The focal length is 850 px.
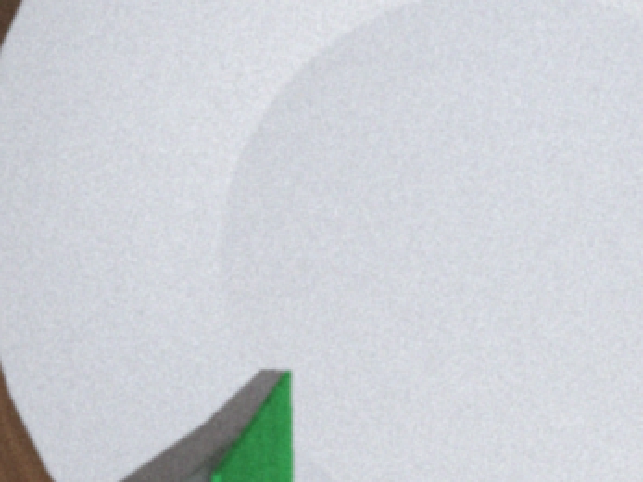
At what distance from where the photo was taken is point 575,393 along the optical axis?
0.199 metres

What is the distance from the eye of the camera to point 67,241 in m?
0.213

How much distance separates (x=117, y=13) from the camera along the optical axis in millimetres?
193

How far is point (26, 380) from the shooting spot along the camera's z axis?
22.3cm

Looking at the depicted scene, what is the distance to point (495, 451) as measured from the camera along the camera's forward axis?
0.210 metres

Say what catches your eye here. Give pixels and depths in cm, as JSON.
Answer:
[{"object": "plate", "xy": [525, 204], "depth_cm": 19.0}]

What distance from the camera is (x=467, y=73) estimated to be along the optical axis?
0.607 feet

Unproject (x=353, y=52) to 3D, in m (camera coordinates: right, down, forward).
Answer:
(0.007, -0.042, 0.191)

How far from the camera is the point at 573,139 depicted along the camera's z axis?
18.2cm

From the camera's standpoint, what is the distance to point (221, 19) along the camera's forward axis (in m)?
0.191

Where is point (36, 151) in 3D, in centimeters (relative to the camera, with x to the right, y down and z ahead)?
(-6.1, -2.0, 20.6)
